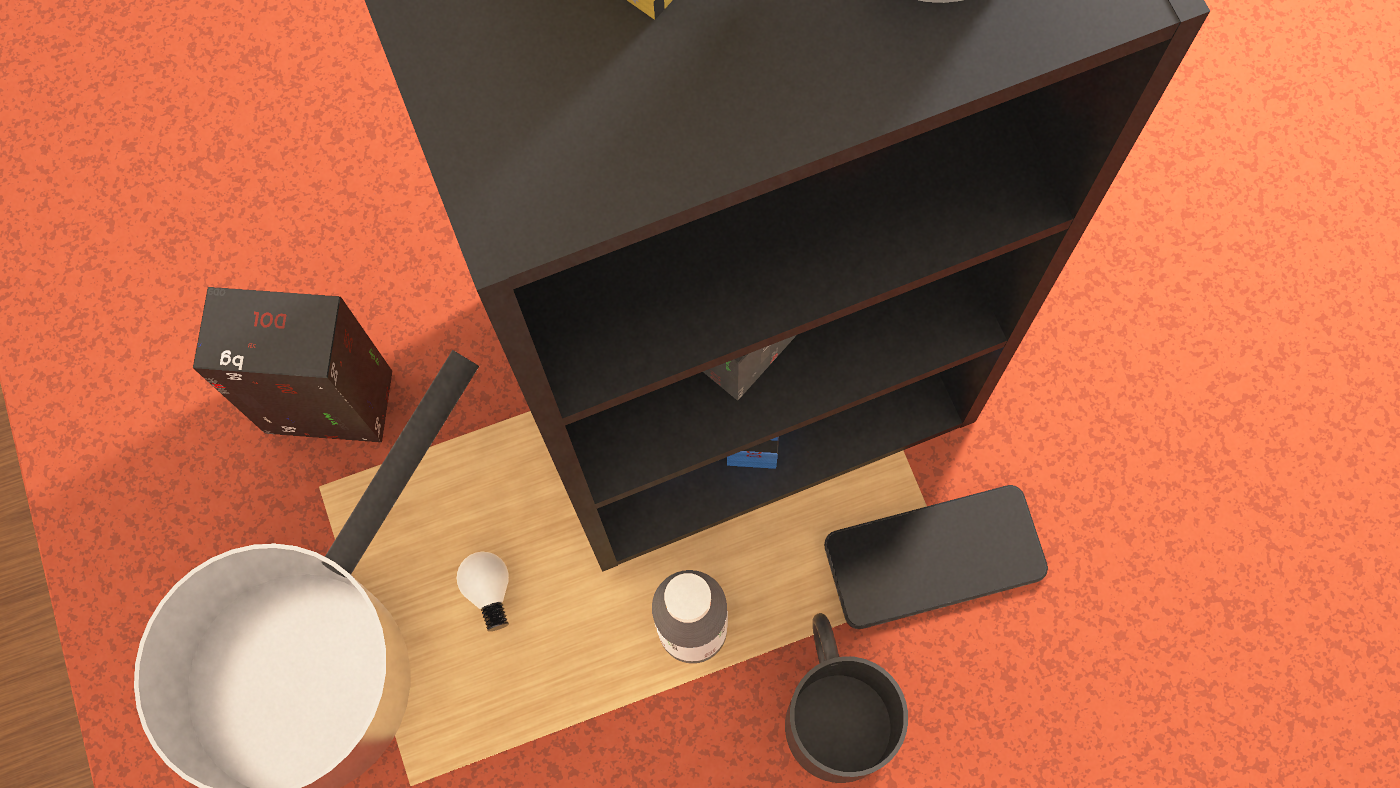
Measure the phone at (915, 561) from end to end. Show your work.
Physical size ≈ 15.4 cm
Endpoints: (835, 583), (1035, 530)
Apparent size = √((1035 − 835)² + (583 − 530)²) = 207 px
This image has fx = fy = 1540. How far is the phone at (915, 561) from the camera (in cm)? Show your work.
Depth = focal length × physical size ÷ apparent size = 1540 × 15.4 ÷ 207 = 114.6 cm
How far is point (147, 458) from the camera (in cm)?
117.9
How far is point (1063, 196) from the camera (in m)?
0.788
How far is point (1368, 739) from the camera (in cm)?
110.3
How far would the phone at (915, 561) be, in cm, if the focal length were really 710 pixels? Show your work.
Depth = focal length × physical size ÷ apparent size = 710 × 15.4 ÷ 207 = 52.8 cm
